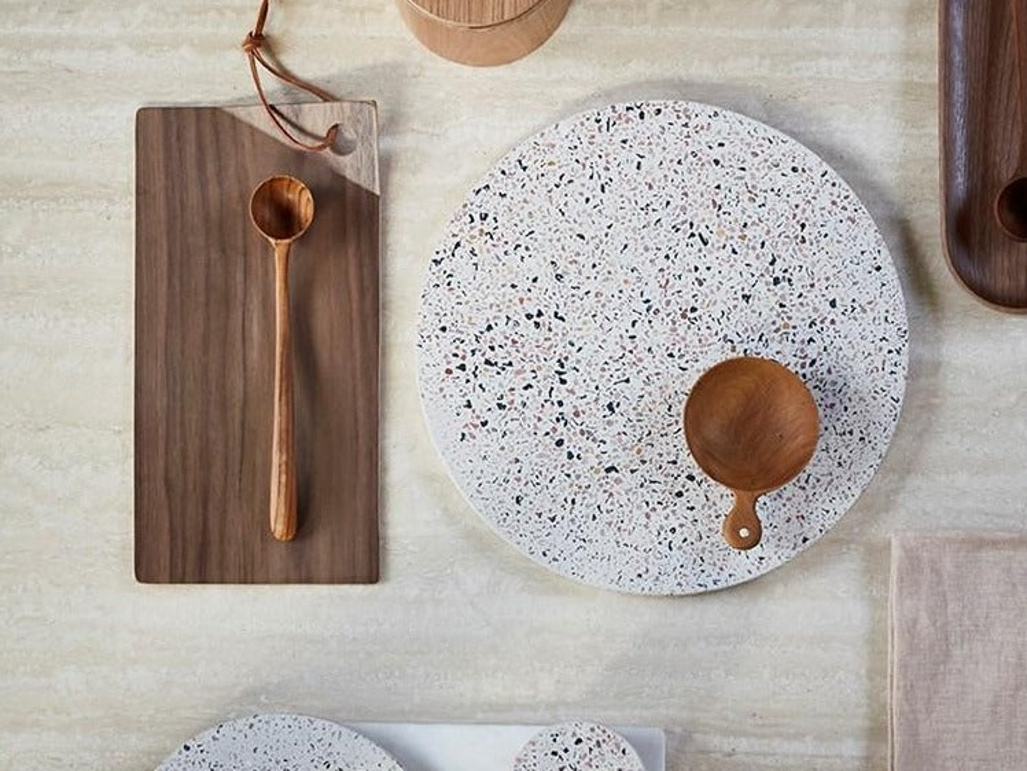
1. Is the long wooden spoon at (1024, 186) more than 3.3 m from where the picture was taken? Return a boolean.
False
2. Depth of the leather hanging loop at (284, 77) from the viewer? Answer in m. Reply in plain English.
Looking through the camera, the leather hanging loop at (284, 77) is about 1.45 m away.
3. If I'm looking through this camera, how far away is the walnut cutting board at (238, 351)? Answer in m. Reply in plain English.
The distance from the camera to the walnut cutting board at (238, 351) is 1.44 m.
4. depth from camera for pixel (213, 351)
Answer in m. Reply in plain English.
Looking through the camera, pixel (213, 351) is about 1.44 m away.
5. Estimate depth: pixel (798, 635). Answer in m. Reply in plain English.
The camera is separated from pixel (798, 635) by 1.44 m.
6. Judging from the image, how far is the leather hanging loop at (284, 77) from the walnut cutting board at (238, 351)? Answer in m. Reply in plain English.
From the leather hanging loop at (284, 77) to the walnut cutting board at (238, 351) it is 0.20 m.
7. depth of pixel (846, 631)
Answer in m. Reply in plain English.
Pixel (846, 631) appears at a camera distance of 1.44 m.
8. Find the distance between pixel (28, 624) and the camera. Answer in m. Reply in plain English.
The camera is separated from pixel (28, 624) by 1.45 m.
